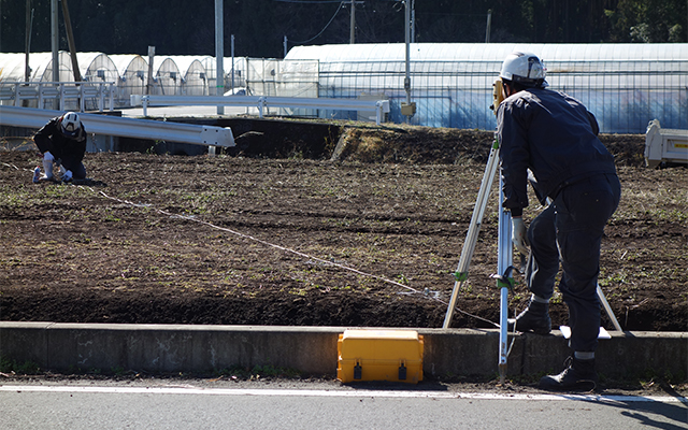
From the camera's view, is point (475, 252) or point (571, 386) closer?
point (571, 386)

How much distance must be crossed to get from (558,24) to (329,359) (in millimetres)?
62333

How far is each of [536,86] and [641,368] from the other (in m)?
2.21

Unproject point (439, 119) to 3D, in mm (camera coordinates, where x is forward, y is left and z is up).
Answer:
(27000, -3709, 3709)

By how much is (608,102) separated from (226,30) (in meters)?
51.3

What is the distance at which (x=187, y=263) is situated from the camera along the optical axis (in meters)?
7.12

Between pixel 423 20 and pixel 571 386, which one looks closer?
pixel 571 386

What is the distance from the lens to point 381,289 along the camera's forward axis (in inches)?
251

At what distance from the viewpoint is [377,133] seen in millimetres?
18375

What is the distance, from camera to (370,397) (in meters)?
4.64

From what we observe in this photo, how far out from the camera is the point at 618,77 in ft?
86.4

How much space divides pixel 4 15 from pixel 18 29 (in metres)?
1.78

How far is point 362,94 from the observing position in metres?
28.4

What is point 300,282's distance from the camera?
650 centimetres

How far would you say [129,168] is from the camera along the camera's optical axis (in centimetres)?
1413

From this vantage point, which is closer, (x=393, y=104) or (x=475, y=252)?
(x=475, y=252)

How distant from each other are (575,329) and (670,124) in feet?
76.9

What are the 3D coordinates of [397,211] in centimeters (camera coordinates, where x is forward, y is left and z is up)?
(1051, -81, 6)

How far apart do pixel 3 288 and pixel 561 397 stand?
4.70 metres

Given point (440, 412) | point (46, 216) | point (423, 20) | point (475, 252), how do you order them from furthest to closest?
point (423, 20), point (46, 216), point (475, 252), point (440, 412)

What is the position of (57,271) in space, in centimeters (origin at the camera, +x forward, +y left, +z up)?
(670, 277, -55)

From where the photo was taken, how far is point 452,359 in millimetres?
5145

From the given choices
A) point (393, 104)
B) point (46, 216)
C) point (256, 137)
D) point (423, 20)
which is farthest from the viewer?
point (423, 20)
